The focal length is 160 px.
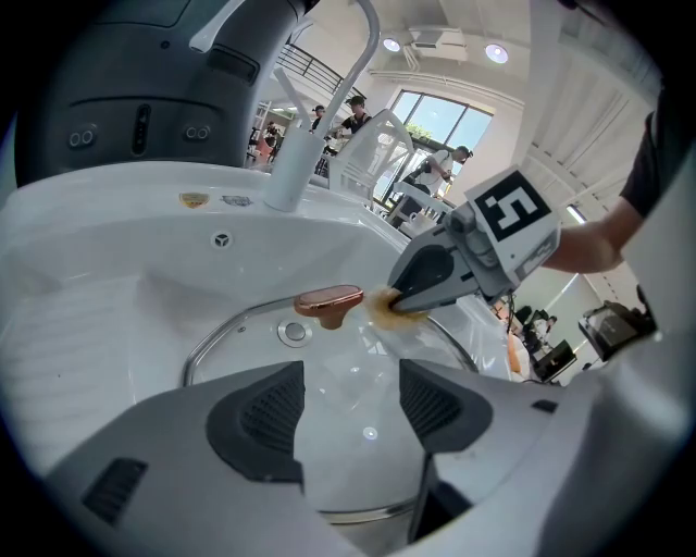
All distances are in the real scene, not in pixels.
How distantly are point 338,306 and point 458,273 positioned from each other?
0.128 metres

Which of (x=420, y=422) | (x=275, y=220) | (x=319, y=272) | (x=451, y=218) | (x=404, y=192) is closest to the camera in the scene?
(x=420, y=422)

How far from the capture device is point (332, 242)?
1.025ft

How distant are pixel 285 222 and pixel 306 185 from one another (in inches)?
2.47

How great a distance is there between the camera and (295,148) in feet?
0.557

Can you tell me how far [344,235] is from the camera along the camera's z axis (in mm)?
326

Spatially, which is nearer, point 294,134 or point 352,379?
point 294,134

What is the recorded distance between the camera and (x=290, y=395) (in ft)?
0.235

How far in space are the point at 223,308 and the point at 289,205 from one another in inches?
7.30

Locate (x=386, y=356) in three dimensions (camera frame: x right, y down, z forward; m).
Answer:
(0.079, 0.160, 0.311)

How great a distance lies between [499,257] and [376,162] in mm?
1001

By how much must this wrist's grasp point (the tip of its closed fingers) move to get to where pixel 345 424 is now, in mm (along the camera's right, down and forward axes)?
(-12, 158, 79)

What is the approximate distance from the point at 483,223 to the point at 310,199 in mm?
295

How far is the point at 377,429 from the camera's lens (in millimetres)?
197

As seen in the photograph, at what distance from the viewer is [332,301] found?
14.2 cm

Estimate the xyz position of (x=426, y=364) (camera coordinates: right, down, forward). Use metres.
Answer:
(0.040, 0.044, 0.073)

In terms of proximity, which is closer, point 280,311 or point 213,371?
point 213,371

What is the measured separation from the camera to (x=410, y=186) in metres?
1.502

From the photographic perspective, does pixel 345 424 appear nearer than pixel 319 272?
Yes

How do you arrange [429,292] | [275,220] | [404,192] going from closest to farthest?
[429,292] → [275,220] → [404,192]

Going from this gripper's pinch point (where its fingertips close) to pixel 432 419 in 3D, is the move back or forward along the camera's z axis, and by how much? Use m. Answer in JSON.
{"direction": "back", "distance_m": 0.055}

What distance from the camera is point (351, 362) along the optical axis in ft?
0.908

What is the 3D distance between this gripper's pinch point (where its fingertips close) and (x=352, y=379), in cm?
18.6

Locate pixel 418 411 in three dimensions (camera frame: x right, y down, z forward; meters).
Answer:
(0.036, 0.068, 0.066)

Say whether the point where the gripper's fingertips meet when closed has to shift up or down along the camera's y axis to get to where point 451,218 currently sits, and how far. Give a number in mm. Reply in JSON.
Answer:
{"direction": "up", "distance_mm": 115}

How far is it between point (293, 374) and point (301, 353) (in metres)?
0.200

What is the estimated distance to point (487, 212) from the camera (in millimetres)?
116
